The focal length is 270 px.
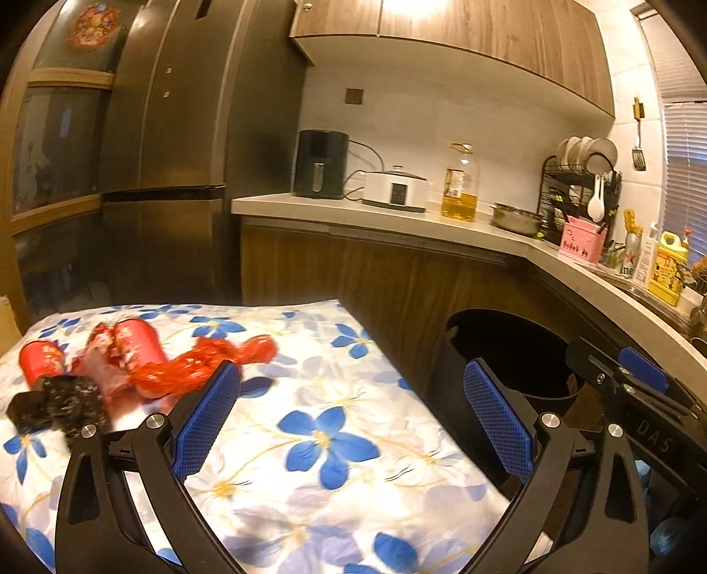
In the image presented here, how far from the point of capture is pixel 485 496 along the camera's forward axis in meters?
0.184

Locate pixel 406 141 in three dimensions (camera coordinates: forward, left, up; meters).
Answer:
(1.184, -0.270, 0.726)

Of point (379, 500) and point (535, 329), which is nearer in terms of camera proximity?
point (379, 500)

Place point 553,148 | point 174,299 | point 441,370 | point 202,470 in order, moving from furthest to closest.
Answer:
point 553,148, point 174,299, point 441,370, point 202,470

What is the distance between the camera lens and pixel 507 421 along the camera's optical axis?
7.0 centimetres

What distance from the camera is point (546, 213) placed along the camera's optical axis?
113.4 centimetres

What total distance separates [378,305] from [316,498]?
749mm

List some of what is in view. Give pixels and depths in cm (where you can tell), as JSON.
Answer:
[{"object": "black bin", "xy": [513, 353], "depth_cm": 41.6}, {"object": "black crumpled wrapper", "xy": [58, 402]}, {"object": "crumpled red plastic bag", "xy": [199, 367], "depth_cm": 24.1}, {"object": "flowered cloth", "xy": [318, 389], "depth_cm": 31.7}]

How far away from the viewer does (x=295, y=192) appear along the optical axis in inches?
44.60

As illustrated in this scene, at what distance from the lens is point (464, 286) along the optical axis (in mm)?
844

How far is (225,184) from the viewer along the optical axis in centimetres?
76.8

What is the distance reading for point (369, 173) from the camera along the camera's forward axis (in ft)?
3.349

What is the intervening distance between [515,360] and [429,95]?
1.291 meters

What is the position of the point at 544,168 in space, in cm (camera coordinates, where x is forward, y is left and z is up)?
(108.3, -102.5, 64.4)

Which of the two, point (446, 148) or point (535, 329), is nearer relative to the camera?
point (535, 329)

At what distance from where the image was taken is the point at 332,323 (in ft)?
1.644

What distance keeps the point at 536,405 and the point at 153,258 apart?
1.126m

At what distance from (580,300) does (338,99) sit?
1344 mm
